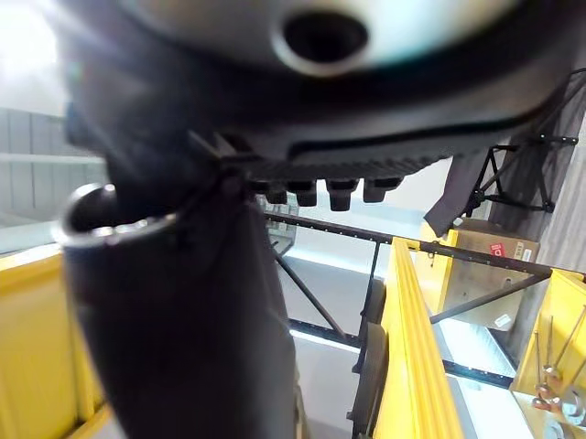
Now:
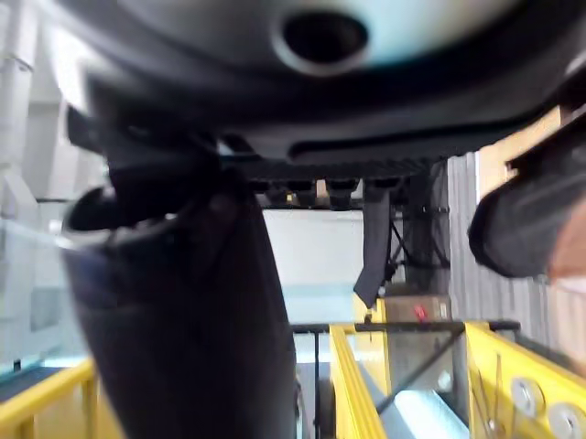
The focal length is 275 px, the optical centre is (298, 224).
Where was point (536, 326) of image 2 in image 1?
out of view
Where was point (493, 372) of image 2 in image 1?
[572, 323]
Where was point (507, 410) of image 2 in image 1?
[574, 361]
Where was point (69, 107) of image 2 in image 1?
moved
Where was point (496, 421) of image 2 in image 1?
[555, 368]
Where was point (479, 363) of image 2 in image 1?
[555, 310]
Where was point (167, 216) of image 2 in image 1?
on the gripper
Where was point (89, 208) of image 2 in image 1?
on the gripper
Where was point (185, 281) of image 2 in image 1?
moved
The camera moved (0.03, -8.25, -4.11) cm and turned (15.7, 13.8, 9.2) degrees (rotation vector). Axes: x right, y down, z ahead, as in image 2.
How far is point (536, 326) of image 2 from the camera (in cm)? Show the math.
Same point in image 1: out of view, so can't triangulate
Estimated depth ≈ 95.2 cm
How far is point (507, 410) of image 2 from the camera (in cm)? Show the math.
Same point in image 1: (574, 361)
Lens distortion: too large to triangulate
Estimated depth ≈ 78.4 cm
